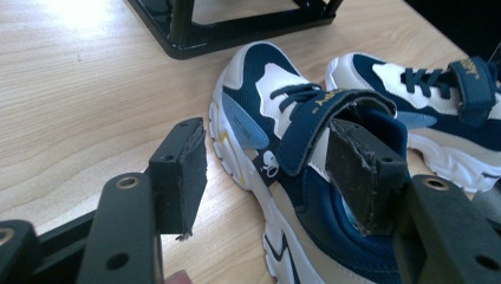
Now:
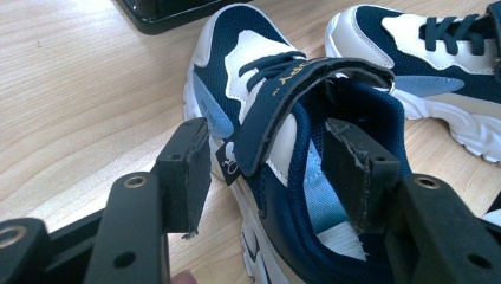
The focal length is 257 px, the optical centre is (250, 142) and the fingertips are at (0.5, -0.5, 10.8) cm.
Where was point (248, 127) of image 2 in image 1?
[291, 137]
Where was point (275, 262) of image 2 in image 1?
[305, 257]
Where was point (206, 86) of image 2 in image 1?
[240, 106]
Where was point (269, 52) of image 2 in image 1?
[292, 82]
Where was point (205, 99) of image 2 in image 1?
[238, 117]
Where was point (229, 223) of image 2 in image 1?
[252, 228]
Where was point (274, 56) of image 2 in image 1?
[296, 85]
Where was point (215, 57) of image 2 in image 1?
[247, 82]
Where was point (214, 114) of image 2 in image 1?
[249, 128]
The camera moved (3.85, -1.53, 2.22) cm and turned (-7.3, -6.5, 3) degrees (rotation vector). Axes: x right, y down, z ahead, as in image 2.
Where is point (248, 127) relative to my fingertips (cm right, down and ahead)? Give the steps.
Match in image 1: (291, 137)
Lens distortion: small
With the camera's turn undone = (291, 137) rotated by (7.3, 6.5, -3) degrees = (321, 100)
Disparity in x = 321 - 248 = 73 px
Pixels from centre = 321 - 250 = 71 px
Depth = (focal length * move right - pixels from centre * move ahead) / disparity = (257 * 3.85 - 71 * 2.22) / 73 = (989.45 - 157.62) / 73 = 831.83 / 73 = 11.4 cm
Right of the camera = (x - centre x) * depth / focal length = (248 - 250) * 11.4 / 257 = -0.1 cm
Down from the camera = (y - centre y) * depth / focal length = (127 - 142) * 11.4 / 257 = -0.7 cm
Offset = (right, down, depth) - fingertips = (-0.1, -0.7, 11.4) - (0.5, -0.5, 10.8) = (-0.6, -0.2, 0.6) cm
Between the fingers? maybe
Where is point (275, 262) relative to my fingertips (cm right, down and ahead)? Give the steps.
Match in image 1: (305, 257)
Lens distortion: small
With the camera's turn undone = (305, 257) rotated by (7.3, 6.5, -3) degrees = (338, 219)
Disparity in x = 338 - 275 = 63 px
Pixels from centre = 338 - 250 = 88 px
Depth = (focal length * move right - pixels from centre * move ahead) / disparity = (257 * 3.85 - 88 * 2.22) / 63 = (989.45 - 195.36) / 63 = 794.09 / 63 = 12.6 cm
Right of the camera = (x - centre x) * depth / focal length = (275 - 250) * 12.6 / 257 = 1.2 cm
Down from the camera = (y - centre y) * depth / focal length = (262 - 142) * 12.6 / 257 = 5.9 cm
Offset = (right, down, depth) - fingertips = (1.2, 5.9, 12.6) - (0.5, -0.5, 10.8) = (0.7, 6.4, 1.8) cm
Between the fingers? no
